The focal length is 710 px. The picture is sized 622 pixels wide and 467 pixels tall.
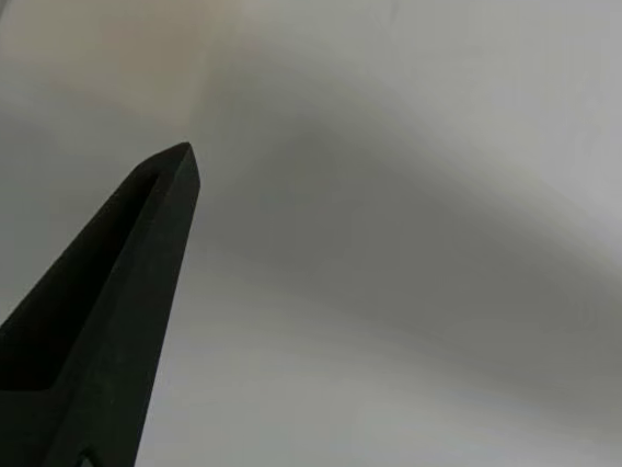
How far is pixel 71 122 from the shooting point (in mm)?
237

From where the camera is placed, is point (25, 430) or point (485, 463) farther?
point (485, 463)

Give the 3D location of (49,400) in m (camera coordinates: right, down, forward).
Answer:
(-0.027, 0.018, 0.080)

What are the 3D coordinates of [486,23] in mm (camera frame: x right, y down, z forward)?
(62, -74, 241)

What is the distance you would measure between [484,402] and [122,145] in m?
0.148

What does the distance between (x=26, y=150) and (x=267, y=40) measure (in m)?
0.084

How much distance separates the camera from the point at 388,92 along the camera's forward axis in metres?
0.240

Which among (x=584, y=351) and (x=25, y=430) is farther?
(x=584, y=351)

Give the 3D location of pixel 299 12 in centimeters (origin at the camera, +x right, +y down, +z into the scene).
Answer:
(-0.3, -7.5, 23.9)

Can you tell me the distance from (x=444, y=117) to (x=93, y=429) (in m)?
0.181

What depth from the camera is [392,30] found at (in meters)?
0.240

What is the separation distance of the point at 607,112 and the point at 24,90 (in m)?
0.197

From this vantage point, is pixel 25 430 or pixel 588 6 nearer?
pixel 25 430

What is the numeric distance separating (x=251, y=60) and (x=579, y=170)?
0.121 m

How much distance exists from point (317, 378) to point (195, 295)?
4.8 cm

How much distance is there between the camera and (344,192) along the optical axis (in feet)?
0.786

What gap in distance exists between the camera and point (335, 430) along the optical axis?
0.785 feet

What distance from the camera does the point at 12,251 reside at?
0.775 feet

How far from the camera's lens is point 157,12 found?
0.212 m

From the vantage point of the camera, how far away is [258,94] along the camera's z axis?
0.239m

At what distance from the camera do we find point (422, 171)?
24.0cm
